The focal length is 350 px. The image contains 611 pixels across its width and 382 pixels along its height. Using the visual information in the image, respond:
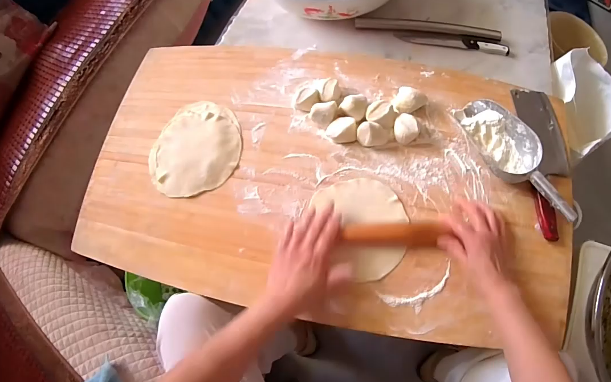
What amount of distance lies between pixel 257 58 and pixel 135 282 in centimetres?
62.2

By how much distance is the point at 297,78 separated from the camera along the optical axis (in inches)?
25.81

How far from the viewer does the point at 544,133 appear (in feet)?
1.776

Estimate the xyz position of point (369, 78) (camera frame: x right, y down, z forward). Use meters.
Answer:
(0.118, -0.215, 0.639)

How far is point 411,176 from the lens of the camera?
55.4 centimetres

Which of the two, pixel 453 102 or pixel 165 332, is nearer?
pixel 165 332

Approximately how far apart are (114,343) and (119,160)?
383mm

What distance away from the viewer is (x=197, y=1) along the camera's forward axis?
42.46 inches

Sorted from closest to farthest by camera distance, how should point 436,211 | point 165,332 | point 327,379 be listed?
point 165,332, point 436,211, point 327,379

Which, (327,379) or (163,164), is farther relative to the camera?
(327,379)

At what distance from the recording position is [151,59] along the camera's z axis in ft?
2.420

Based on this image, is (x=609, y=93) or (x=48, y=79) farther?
(x=48, y=79)

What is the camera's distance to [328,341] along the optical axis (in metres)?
0.906

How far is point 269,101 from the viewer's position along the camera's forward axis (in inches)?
25.28

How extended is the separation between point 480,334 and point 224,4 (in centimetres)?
132.8

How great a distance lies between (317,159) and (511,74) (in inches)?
17.56

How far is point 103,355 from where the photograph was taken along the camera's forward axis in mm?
590

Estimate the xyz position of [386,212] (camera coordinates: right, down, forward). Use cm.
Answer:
(12.5, 3.3, 53.5)

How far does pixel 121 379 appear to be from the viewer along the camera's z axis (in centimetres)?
56.2

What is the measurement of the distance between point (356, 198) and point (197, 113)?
34.6cm

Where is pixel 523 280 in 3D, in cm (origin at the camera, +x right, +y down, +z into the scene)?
(34.9, 14.3, 47.5)

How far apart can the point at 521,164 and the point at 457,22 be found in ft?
1.247

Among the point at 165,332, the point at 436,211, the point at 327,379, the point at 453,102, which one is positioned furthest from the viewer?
the point at 327,379
